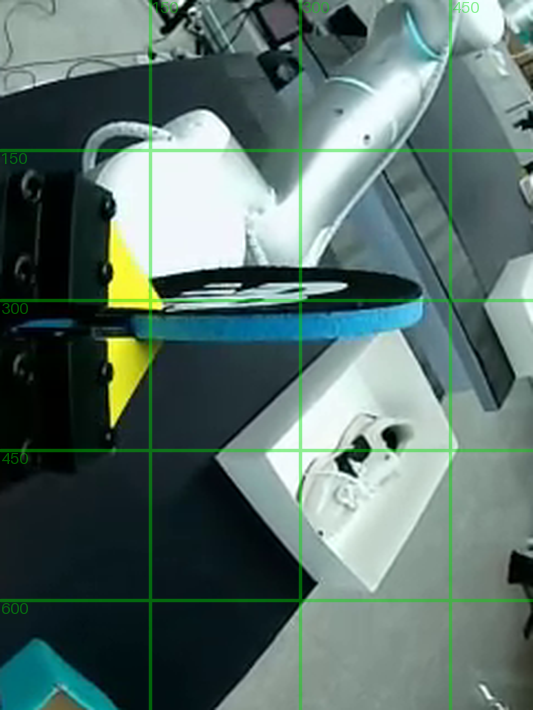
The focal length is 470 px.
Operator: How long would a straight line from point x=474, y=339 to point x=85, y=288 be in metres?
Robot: 1.384m.
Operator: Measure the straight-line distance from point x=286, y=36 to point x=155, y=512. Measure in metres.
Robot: 1.873m.
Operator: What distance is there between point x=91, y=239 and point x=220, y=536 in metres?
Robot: 0.678m.
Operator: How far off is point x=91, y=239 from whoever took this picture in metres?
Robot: 0.085m.
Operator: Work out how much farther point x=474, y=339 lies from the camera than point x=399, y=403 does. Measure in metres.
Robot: 0.396m.
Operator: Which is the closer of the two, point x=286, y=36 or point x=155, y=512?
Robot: Point x=155, y=512.
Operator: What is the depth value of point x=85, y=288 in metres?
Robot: 0.084m.
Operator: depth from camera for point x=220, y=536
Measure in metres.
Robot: 0.688m.
